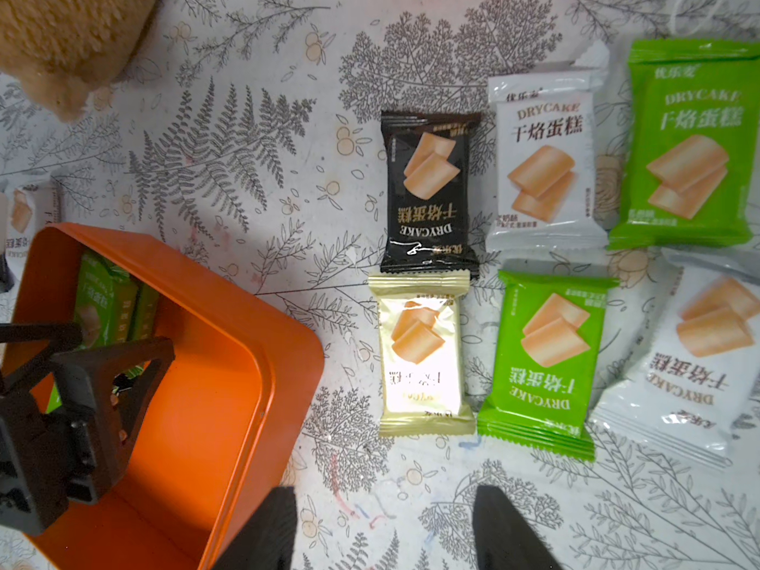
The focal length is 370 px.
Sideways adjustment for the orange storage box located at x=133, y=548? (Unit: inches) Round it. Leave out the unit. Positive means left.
+7
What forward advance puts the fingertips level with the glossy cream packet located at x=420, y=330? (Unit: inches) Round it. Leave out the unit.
4
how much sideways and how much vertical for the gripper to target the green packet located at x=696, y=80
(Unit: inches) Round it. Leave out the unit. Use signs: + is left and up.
-5, +4
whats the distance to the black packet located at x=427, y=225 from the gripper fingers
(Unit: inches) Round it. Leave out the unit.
5
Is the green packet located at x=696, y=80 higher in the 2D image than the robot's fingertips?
Yes.
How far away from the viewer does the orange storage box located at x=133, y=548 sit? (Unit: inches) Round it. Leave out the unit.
10
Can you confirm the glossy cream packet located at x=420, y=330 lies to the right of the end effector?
Yes.
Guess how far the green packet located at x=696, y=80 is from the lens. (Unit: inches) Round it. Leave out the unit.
6
